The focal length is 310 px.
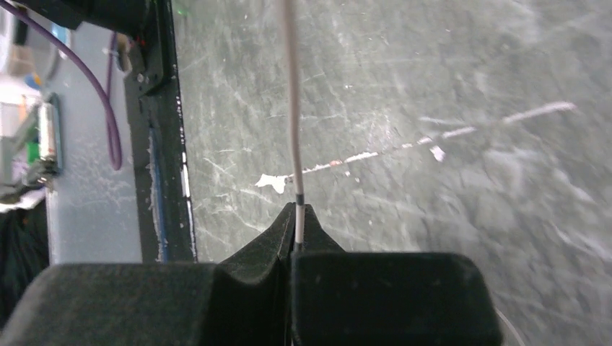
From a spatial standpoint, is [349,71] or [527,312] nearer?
[527,312]

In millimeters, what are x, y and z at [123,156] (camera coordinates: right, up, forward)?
(-262, 20, 432)

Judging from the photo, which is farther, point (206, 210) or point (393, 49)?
point (206, 210)

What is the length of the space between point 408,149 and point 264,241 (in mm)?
123

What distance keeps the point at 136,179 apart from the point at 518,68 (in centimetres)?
41.9

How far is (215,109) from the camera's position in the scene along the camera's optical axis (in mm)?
306

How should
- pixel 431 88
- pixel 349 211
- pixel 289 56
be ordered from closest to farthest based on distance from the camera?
1. pixel 431 88
2. pixel 349 211
3. pixel 289 56

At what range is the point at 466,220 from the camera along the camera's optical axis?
0.553 feet

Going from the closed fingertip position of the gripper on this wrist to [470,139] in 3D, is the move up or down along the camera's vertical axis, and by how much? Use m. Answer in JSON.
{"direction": "up", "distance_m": 0.036}

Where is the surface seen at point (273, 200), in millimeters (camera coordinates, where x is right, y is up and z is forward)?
(-31, -24, 257)

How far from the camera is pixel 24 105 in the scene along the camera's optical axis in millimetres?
1981

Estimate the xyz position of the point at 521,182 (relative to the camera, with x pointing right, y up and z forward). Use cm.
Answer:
(10.4, -0.5, 15.3)

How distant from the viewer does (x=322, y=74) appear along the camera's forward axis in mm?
227

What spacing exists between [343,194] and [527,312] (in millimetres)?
119

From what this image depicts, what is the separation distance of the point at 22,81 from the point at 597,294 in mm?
2868

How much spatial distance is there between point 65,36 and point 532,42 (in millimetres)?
735

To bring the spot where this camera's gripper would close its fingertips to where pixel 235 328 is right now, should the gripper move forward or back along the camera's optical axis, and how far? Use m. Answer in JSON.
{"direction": "back", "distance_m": 0.107}

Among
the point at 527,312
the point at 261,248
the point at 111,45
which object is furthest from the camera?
the point at 111,45

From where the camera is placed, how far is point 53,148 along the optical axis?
610mm

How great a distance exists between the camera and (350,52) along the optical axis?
8.39 inches

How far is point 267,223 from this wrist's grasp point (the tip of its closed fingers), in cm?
12.0

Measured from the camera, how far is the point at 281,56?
0.829ft

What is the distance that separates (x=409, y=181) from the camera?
0.188 metres

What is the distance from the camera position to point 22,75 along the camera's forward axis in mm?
2062

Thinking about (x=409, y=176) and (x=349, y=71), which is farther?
(x=349, y=71)

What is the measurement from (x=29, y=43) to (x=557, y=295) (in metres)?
0.912

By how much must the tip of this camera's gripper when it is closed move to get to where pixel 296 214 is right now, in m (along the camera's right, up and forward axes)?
(0.000, 0.002, -0.026)
